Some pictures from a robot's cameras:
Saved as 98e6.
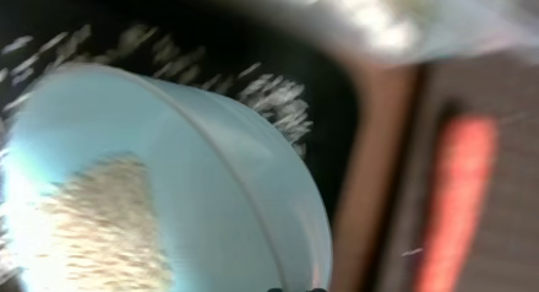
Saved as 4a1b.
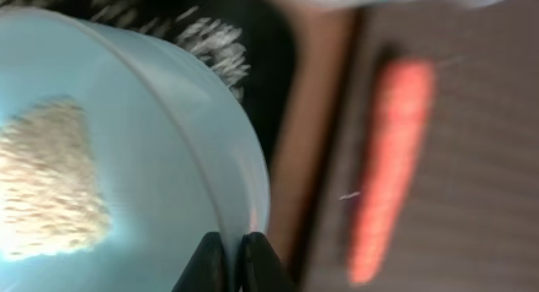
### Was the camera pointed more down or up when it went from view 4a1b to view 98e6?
up

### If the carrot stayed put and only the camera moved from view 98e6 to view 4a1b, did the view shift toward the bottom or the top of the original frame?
the bottom

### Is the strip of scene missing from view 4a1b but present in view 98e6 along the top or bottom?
top

